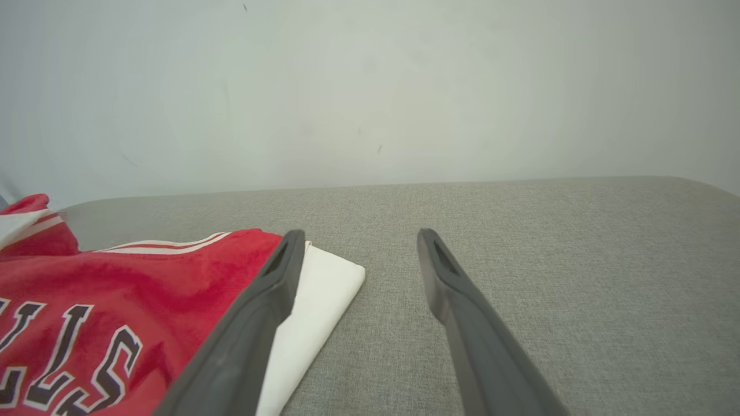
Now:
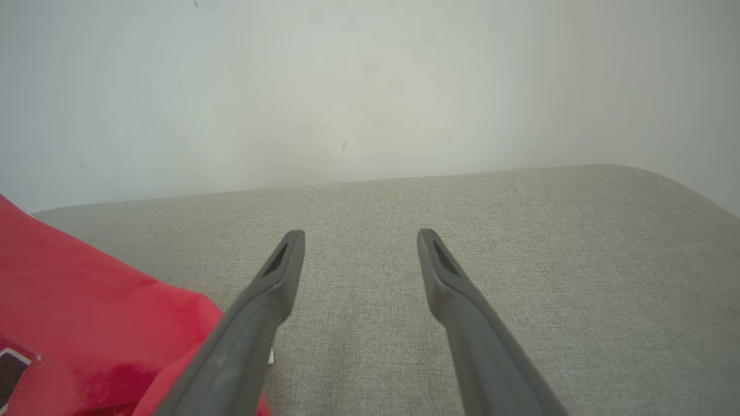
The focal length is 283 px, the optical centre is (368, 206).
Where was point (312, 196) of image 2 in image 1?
[352, 197]
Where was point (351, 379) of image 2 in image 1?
[409, 388]
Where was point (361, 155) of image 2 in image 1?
[396, 158]
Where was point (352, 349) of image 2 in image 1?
[408, 357]
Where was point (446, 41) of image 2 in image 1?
[492, 44]
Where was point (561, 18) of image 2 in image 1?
[615, 22]
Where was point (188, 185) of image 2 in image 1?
[225, 182]
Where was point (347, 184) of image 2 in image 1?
[387, 186]
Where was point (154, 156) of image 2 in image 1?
[195, 152]
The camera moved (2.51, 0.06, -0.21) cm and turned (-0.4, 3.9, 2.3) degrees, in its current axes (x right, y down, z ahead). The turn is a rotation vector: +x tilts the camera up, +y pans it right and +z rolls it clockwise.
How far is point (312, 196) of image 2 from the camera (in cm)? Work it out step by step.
Match in image 1: (352, 197)
Lens distortion: small
Corrected for the turn = (352, 197) rotated by (0.4, -3.9, -2.3) degrees = (332, 196)
Disparity in x = 332 − 312 = 20 px
Pixels from centre = 332 − 368 = -36 px
Depth = (focal length × move right − pixels from centre × move ahead) ÷ disparity = (283 × 2.51 − (-36) × (-0.21)) ÷ 20 = (710.33 − 7.56) ÷ 20 = 702.77 ÷ 20 = 35.1 cm
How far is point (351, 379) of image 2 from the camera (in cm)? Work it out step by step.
Match in image 1: (409, 388)
Lens distortion: small
Corrected for the turn = (409, 388) rotated by (0.4, -3.9, -2.3) degrees = (396, 382)
Disparity in x = 396 − 351 = 45 px
Pixels from centre = 396 − 368 = 28 px
Depth = (focal length × move right − pixels from centre × move ahead) ÷ disparity = (283 × 2.51 − 28 × (-0.21)) ÷ 45 = (710.33 − (-5.88)) ÷ 45 = 716.21 ÷ 45 = 15.9 cm
